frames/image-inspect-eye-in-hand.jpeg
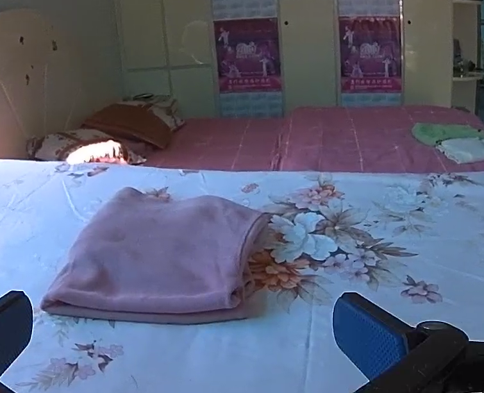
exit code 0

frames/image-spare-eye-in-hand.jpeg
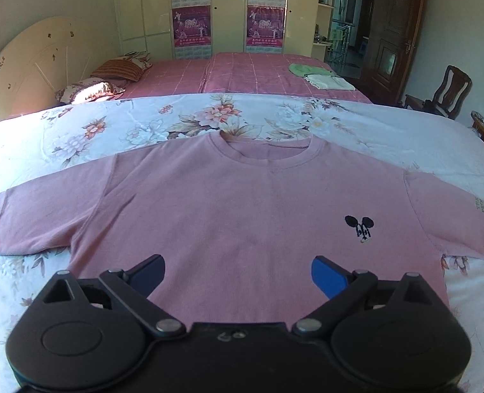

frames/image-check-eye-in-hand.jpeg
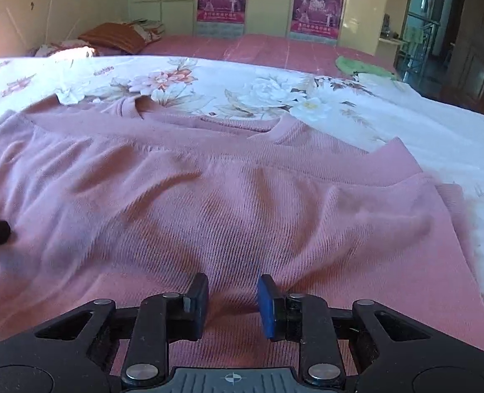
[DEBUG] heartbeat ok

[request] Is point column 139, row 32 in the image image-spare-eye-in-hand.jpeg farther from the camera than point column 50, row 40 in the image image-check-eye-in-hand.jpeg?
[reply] Yes.
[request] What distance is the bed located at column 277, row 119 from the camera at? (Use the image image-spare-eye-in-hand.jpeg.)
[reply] Roughly 47 cm.
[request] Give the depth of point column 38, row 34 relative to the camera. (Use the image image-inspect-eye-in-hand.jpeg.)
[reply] Roughly 182 cm.
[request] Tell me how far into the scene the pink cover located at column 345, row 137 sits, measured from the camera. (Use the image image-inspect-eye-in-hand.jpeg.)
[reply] Roughly 195 cm.
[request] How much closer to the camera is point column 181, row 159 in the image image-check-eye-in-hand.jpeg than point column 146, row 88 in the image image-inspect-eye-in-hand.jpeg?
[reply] 276 cm.
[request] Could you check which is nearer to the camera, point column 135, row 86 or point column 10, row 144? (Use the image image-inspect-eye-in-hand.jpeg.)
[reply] Point column 10, row 144.
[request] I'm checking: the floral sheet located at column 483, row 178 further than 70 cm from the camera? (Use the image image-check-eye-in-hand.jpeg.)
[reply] No.
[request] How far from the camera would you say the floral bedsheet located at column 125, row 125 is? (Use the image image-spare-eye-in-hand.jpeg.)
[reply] Roughly 46 cm.
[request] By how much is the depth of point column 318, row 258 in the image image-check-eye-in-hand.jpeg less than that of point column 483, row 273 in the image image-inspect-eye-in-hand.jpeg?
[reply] 41 cm.
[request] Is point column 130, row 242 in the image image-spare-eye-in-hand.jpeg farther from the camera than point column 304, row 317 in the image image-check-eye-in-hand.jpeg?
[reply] Yes.
